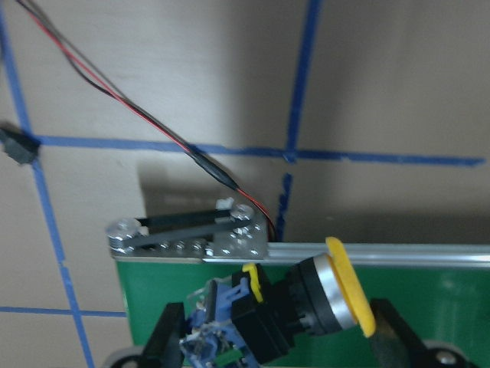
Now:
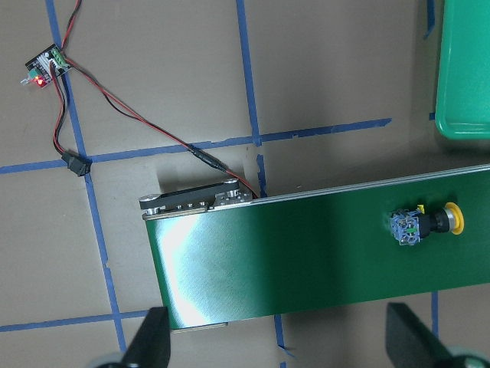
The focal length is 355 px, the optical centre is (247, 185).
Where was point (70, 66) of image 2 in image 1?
out of view
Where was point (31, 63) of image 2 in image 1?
out of view
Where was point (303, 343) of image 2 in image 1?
hidden
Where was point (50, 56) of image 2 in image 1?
out of view
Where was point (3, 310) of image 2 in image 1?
out of view
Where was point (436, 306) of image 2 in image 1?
hidden
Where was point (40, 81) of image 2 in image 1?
out of view
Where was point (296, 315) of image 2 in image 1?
hidden
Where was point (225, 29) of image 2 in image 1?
out of view
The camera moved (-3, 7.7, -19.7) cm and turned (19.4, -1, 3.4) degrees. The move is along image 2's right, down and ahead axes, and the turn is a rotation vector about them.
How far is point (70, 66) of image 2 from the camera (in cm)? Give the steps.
Same point in image 1: out of view, so can't triangulate
Depth by eye ~ 46.2 cm
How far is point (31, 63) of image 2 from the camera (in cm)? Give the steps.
Same point in image 1: out of view, so can't triangulate
Depth by eye ~ 45.6 cm
